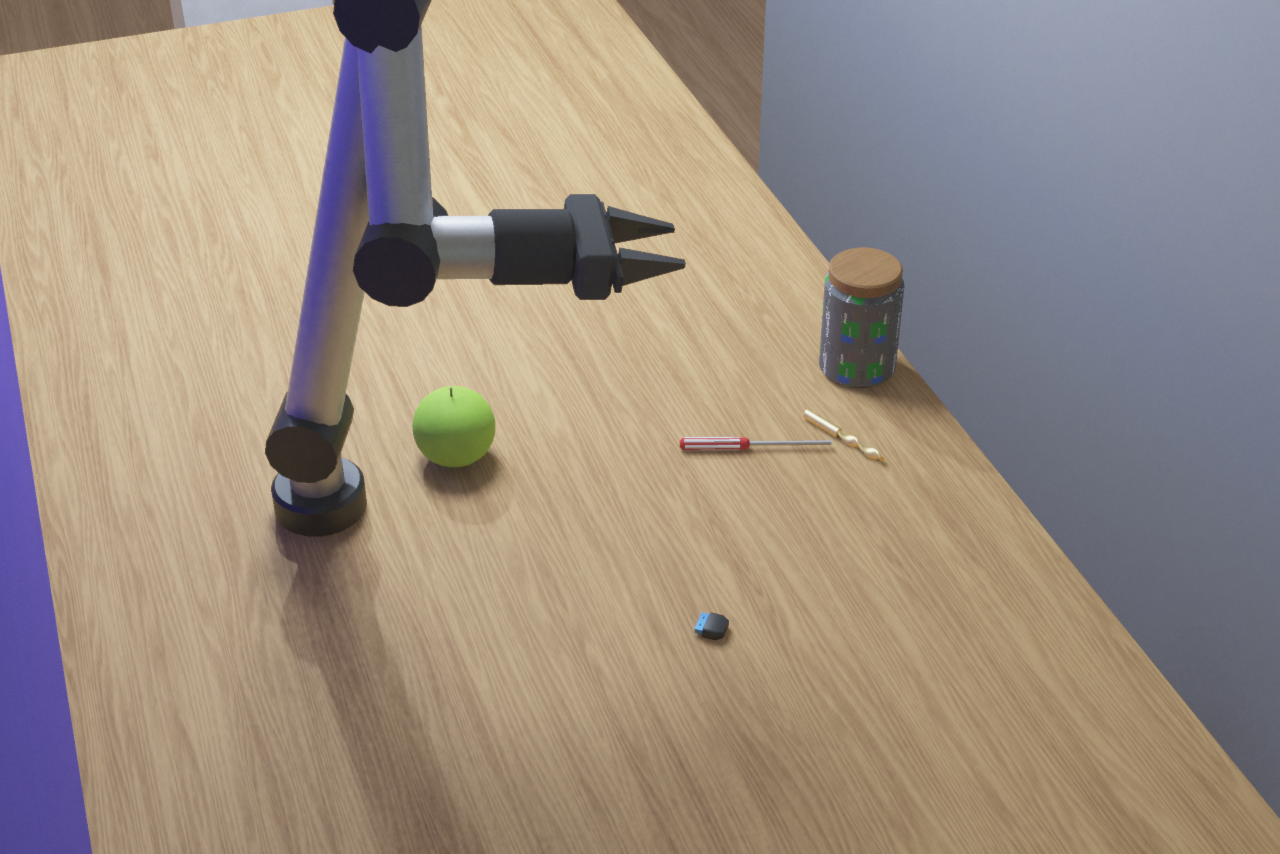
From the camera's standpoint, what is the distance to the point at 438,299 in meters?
2.006

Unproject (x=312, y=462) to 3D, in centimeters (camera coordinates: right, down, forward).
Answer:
(-29.5, 3.2, 164.6)

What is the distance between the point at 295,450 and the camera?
1639 mm

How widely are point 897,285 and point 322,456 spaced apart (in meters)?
0.592

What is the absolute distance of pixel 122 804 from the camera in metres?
1.447

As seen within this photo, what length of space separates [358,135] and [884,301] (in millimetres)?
600

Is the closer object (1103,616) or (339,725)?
(339,725)

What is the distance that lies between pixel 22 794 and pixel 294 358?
686 mm

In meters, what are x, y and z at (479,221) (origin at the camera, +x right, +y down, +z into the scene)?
(-0.128, -0.164, 1.456)

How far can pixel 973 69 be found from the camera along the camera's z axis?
2257 millimetres

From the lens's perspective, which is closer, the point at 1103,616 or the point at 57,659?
the point at 57,659

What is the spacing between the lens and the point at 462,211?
2.150 metres

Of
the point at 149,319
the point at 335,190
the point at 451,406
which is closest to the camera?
the point at 335,190

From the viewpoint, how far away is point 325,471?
1.651 m

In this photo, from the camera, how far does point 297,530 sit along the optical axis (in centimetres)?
169.1

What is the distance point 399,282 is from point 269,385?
1.614ft

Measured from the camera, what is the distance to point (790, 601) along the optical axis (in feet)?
5.342
